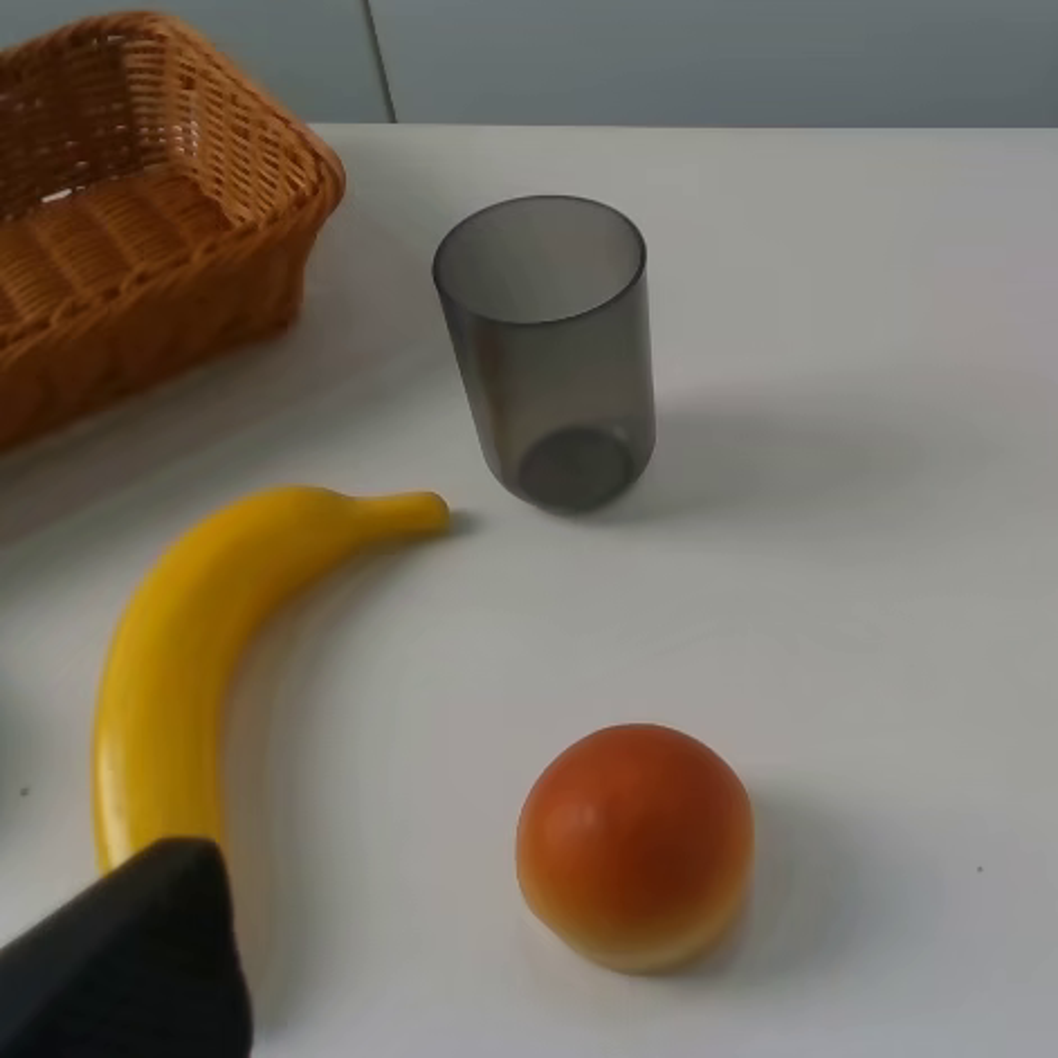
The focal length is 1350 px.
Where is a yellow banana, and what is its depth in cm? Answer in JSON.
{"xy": [189, 632], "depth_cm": 41.0}
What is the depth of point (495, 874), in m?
0.400
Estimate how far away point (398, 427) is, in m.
0.533
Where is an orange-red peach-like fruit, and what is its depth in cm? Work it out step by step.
Location: (634, 845)
Edges: (553, 762), (725, 934)
Size in the image = √((725 - 553)² + (934 - 762)²) = 243 px
Real size ≈ 6.6 cm
Depth = focal length × real size / size in the image = 1350 × 6.6 / 243 = 36.7 cm
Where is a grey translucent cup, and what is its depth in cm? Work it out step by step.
Location: (544, 353)
Edges: (535, 196), (552, 510)
Size in the image = √((552 - 535)² + (510 - 196)²) = 314 px
Real size ≈ 11.1 cm
Depth = focal length × real size / size in the image = 1350 × 11.1 / 314 = 47.7 cm
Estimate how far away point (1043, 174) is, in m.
0.633
